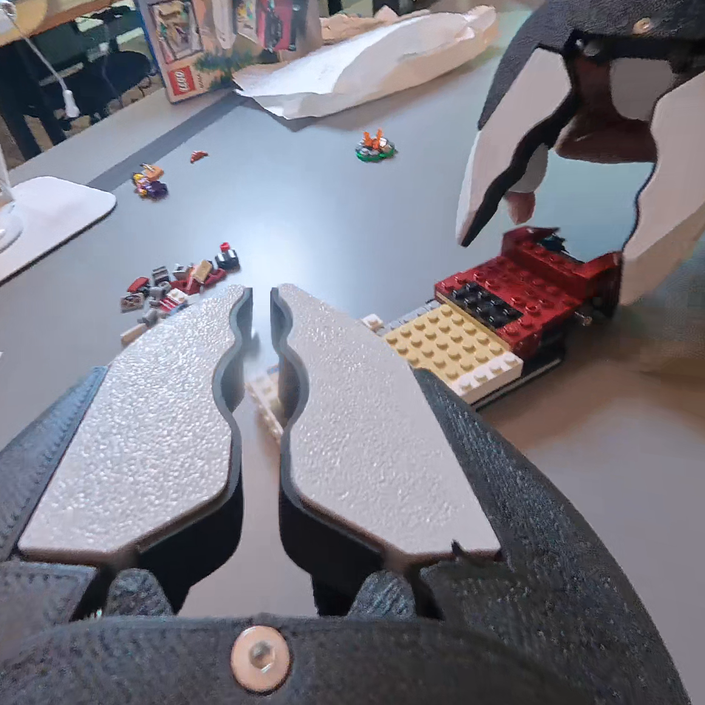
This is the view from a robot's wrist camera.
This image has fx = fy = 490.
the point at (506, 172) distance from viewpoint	25 cm.
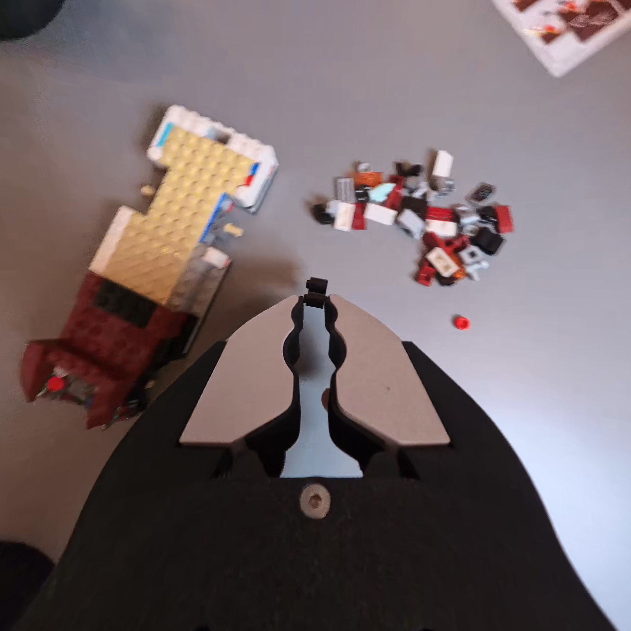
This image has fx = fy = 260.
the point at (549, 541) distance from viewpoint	5 cm.
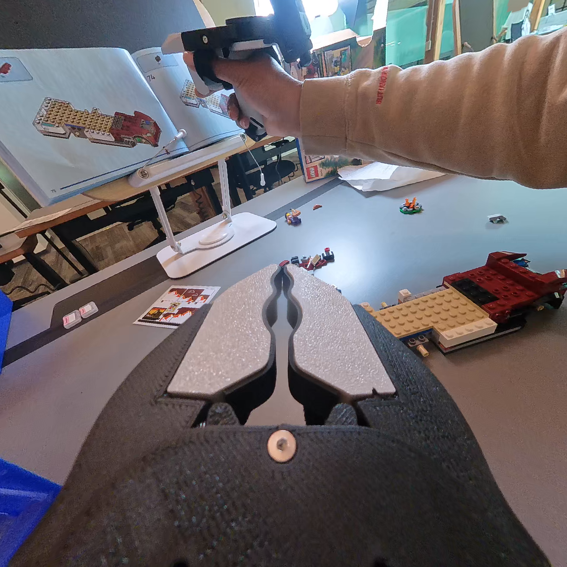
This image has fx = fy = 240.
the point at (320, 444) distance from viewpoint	5 cm.
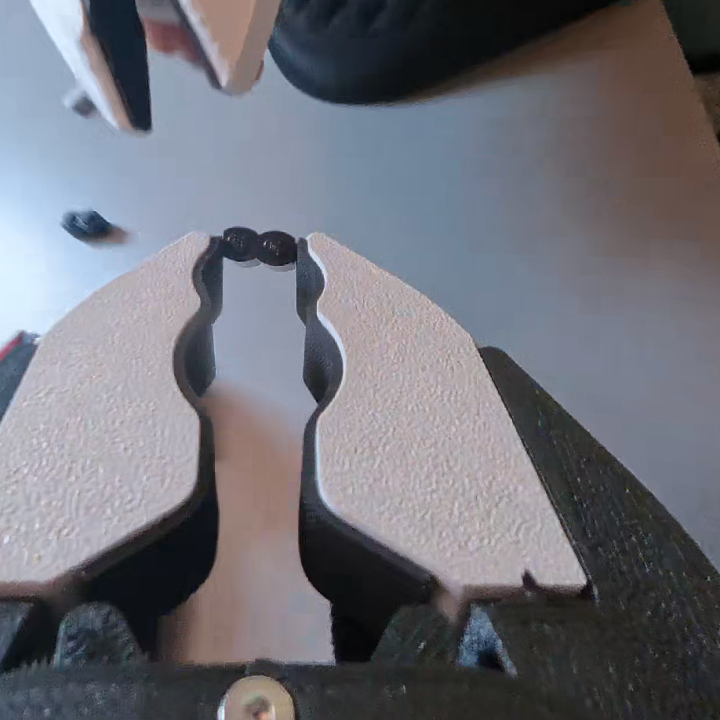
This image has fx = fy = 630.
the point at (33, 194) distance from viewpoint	25 cm.
